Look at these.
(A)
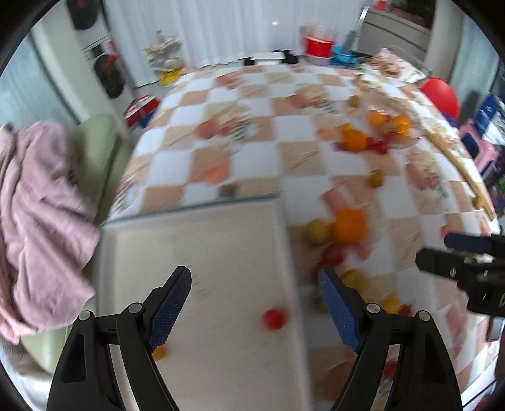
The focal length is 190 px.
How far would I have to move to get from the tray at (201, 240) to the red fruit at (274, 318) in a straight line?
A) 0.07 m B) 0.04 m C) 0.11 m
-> C) 0.11 m
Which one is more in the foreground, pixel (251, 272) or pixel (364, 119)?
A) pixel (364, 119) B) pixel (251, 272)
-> B) pixel (251, 272)
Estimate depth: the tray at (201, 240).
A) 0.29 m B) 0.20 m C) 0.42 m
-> B) 0.20 m
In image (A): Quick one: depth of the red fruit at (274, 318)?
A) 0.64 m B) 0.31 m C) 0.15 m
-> C) 0.15 m
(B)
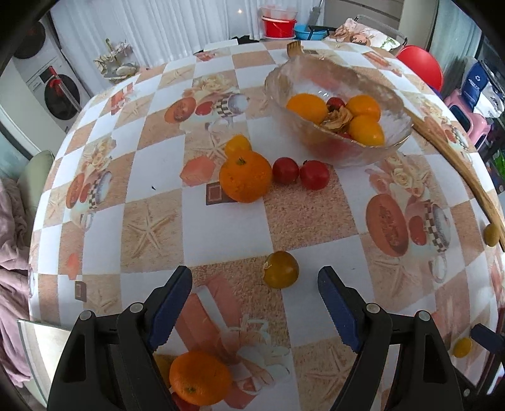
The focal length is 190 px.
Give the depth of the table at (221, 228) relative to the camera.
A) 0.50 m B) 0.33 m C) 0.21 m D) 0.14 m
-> D) 0.14 m
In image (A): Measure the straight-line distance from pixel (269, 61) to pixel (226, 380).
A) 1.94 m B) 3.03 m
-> A) 1.94 m
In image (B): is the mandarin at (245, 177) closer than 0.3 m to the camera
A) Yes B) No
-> A) Yes
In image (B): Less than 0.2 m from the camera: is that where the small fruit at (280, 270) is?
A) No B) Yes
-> B) Yes
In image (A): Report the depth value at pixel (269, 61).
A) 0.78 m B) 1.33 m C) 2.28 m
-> B) 1.33 m
